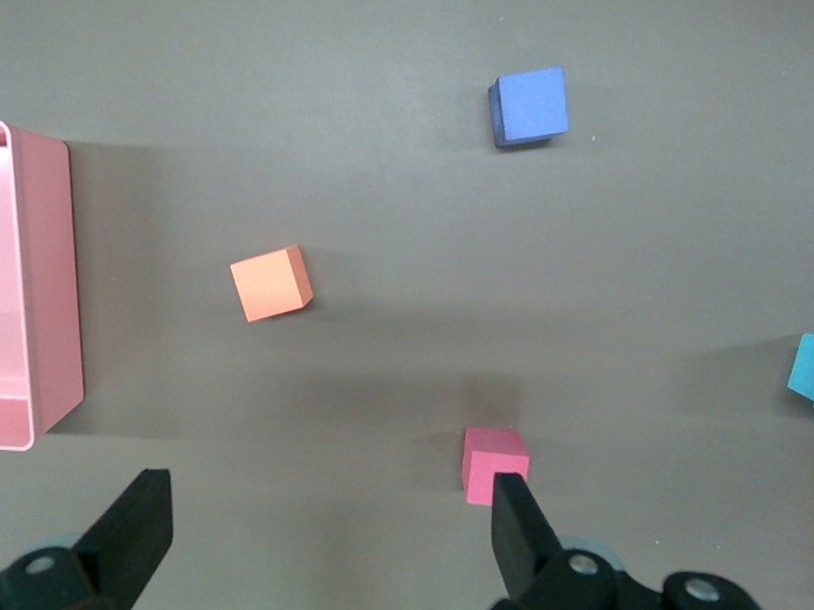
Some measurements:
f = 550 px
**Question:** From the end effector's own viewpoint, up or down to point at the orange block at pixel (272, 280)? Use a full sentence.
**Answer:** Aiming the end effector at the orange block at pixel (272, 280) requires, in the camera image, a move up.

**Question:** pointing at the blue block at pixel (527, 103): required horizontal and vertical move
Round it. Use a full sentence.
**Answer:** To line the gripper up with the blue block at pixel (527, 103), it should move 6 in right and 8 in up.

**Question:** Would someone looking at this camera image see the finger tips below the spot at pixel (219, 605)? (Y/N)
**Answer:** N.

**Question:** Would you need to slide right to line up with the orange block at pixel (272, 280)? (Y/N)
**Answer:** N

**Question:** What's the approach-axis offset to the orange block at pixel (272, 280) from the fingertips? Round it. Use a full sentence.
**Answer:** Only counting the approach direction, the orange block at pixel (272, 280) is forward of the fingertip plane by 15 in.

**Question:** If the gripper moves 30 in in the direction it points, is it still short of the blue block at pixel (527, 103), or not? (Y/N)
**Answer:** N

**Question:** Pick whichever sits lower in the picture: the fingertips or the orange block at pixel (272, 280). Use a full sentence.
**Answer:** In the picture, the fingertips appear lower than the orange block at pixel (272, 280).

